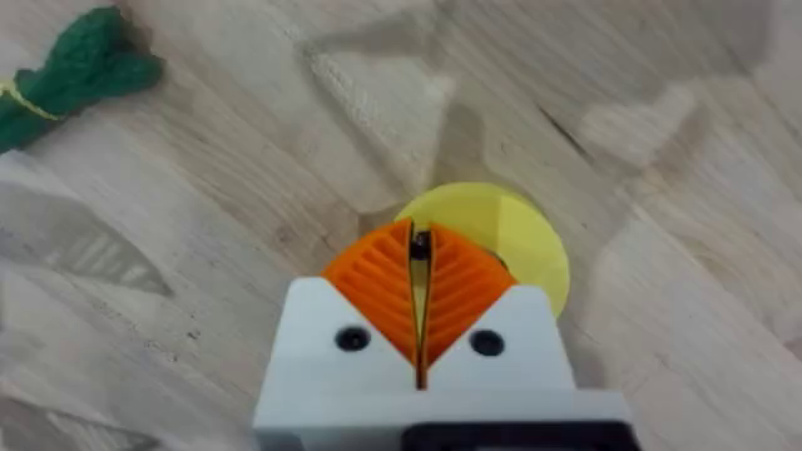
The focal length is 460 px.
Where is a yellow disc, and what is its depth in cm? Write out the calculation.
Position in the image: (478, 208)
Edges: (431, 190), (568, 274)
Span in pixels = √((568 - 431)² + (274 - 190)²) = 161 px
Real span ≈ 7.6 cm
Distance = focal length · real span / span in pixels = 460 · 7.6 / 161 = 21.7 cm
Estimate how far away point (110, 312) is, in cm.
25.3
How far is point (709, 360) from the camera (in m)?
0.235
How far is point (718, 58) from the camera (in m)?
0.193
